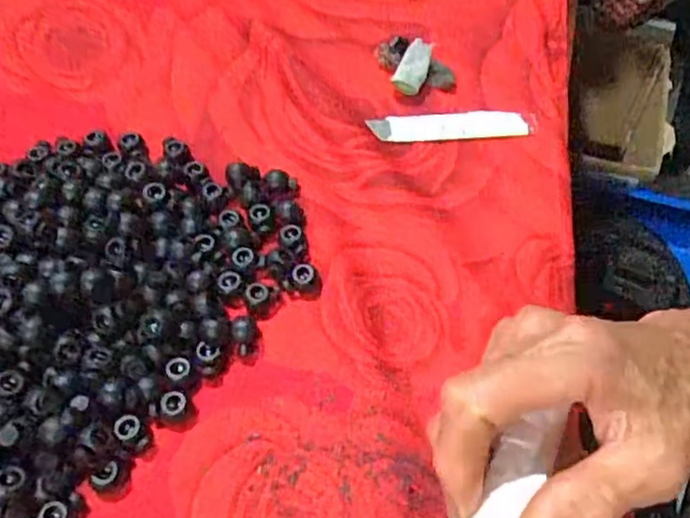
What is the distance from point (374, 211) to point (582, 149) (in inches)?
26.14

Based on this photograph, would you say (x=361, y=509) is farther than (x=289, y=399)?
No

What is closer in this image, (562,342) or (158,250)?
(562,342)

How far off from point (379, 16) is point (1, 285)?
306 millimetres

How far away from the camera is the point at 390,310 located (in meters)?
0.340

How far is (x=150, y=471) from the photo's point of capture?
304 millimetres

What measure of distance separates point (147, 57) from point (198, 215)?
0.155 metres

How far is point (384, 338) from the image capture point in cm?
33.1

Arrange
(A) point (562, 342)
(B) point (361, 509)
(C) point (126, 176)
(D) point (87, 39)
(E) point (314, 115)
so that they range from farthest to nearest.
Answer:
(D) point (87, 39) > (E) point (314, 115) > (C) point (126, 176) > (B) point (361, 509) > (A) point (562, 342)

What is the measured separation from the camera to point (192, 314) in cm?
33.0

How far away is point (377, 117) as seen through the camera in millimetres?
415

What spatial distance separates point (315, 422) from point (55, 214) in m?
0.170

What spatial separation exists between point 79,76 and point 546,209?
1.037ft

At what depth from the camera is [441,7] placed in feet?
1.585

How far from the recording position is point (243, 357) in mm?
332

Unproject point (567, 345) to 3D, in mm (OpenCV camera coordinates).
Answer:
(72, 28, 205)

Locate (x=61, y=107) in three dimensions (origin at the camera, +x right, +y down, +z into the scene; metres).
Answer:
(-0.185, -0.099, 0.436)

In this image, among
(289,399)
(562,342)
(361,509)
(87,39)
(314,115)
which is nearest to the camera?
(562,342)

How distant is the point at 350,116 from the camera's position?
1.357ft

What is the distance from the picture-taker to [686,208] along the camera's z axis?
27.45 inches

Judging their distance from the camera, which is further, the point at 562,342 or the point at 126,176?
the point at 126,176

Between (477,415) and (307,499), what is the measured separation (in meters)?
0.126

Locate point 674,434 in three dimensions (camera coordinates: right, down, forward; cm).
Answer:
(10.9, 5.8, 20.6)
